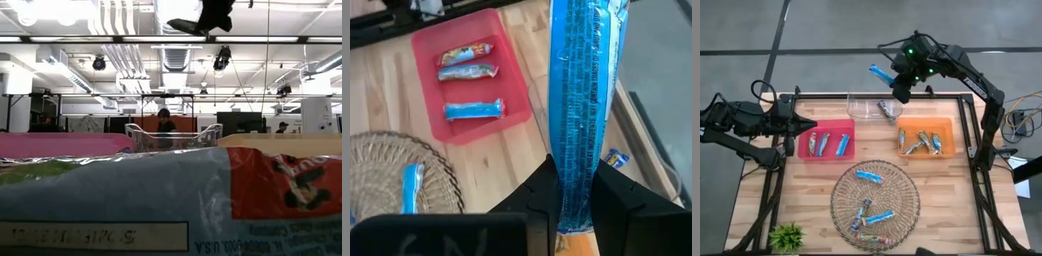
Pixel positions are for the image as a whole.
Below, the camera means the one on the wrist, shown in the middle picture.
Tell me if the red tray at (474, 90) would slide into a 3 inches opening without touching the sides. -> No.
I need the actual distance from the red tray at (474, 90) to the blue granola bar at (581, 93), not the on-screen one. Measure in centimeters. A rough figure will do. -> 46 centimeters.
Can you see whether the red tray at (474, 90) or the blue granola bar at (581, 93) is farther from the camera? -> The red tray.
